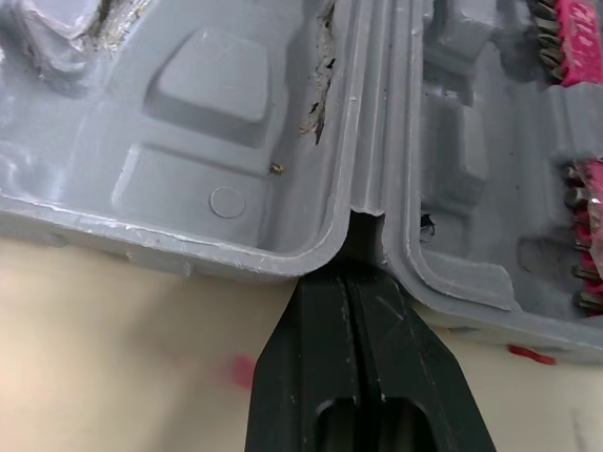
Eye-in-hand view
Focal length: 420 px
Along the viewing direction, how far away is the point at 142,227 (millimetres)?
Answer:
75 millimetres
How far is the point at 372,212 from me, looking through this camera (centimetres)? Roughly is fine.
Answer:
9 centimetres
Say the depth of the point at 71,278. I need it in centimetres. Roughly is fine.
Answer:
9 centimetres
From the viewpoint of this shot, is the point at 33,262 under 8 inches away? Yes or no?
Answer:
yes
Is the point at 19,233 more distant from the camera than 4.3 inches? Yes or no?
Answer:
no
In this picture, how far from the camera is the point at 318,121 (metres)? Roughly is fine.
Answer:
0.10 metres
